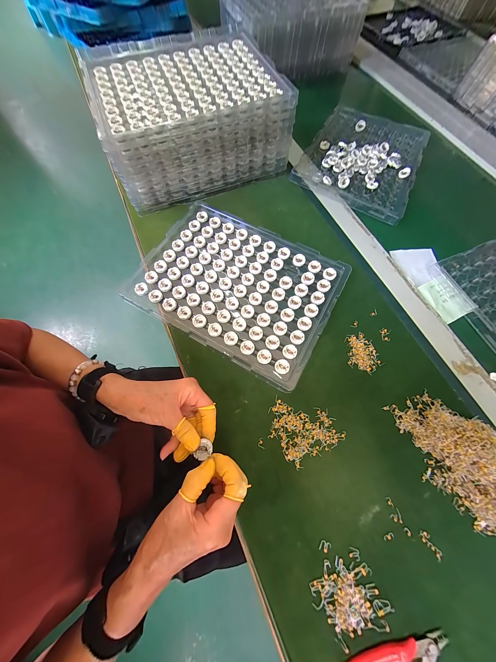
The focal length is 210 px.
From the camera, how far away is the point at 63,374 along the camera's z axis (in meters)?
0.28

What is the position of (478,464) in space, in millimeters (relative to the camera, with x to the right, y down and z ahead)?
(291, 169, 268)

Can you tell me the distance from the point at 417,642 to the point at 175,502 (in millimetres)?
316

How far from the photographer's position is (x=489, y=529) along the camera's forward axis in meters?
0.27

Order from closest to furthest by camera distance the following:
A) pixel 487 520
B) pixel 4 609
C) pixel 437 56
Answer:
pixel 4 609 → pixel 487 520 → pixel 437 56

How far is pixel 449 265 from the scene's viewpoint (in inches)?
16.37

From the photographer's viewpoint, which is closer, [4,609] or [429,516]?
[4,609]

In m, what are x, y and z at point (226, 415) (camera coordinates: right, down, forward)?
(-0.033, 0.127, 0.321)

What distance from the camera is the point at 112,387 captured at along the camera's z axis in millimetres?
260

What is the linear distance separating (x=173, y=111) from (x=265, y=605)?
71.9cm

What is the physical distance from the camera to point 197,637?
0.74m

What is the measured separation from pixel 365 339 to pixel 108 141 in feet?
1.74

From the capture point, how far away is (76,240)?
136.3cm

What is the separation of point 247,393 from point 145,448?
220 millimetres

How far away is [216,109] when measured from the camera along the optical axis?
35.7 centimetres

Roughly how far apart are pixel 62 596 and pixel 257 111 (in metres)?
0.69

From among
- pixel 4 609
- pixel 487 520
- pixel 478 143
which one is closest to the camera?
pixel 4 609

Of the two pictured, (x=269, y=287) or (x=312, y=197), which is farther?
(x=312, y=197)

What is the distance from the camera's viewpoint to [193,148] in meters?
0.38

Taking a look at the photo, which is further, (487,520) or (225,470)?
(487,520)

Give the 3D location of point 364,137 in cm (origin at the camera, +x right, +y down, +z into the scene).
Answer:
(30.0, -49.8, 54.8)

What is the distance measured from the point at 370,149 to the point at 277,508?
0.75 meters

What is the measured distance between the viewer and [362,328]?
365 millimetres
